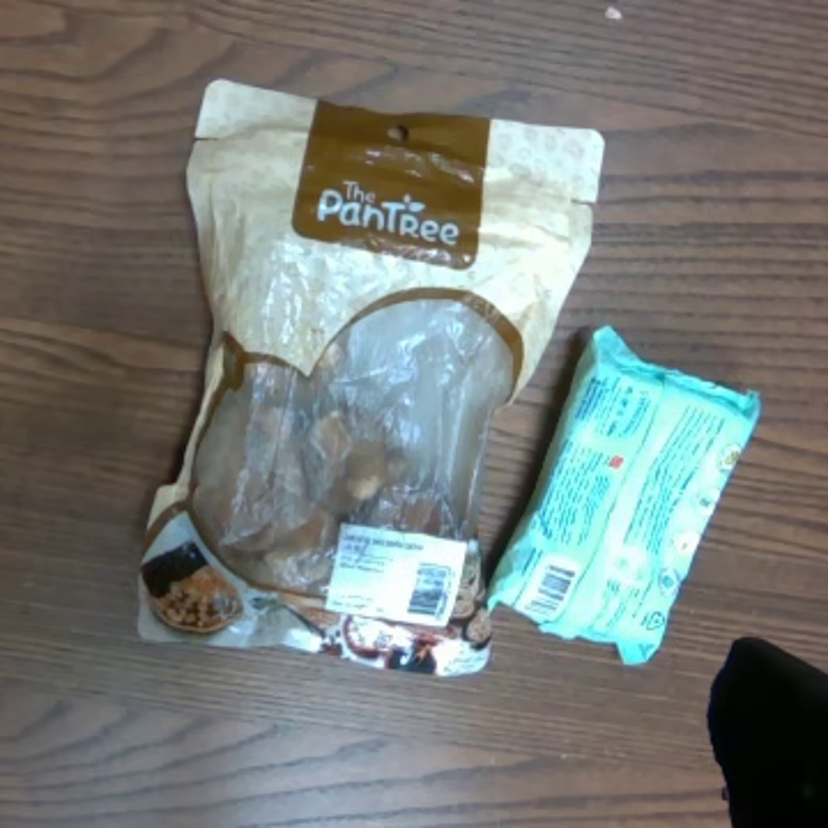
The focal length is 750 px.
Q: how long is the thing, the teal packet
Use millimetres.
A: 118
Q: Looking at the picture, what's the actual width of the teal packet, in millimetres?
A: 71
